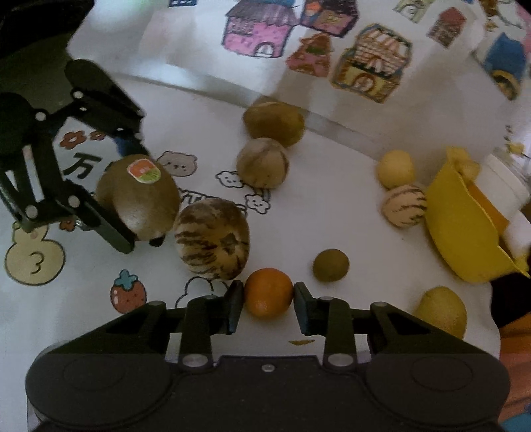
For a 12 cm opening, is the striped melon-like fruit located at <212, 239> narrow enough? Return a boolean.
true
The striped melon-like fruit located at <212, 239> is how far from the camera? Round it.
About 14 cm.
